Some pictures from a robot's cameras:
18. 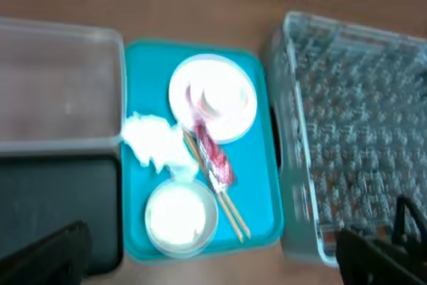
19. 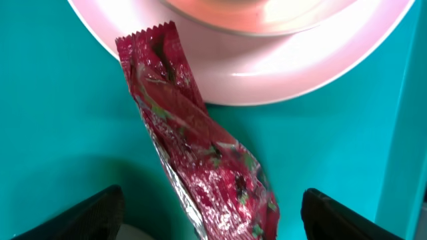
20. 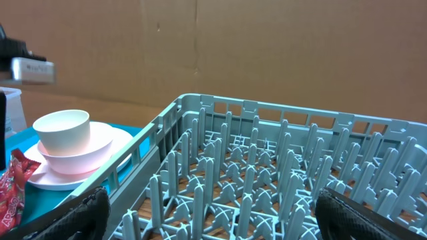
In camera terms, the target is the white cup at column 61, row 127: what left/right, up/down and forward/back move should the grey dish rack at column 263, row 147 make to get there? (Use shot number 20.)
34.0 centimetres left, 4.7 centimetres up and 12.6 centimetres back
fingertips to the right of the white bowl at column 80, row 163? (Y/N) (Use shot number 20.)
Y
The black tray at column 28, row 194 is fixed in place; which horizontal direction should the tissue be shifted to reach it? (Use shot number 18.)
Left
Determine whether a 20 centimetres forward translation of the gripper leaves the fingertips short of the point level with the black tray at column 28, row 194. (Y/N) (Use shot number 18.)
Y
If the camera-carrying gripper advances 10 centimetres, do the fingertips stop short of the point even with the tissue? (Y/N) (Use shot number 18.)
Y
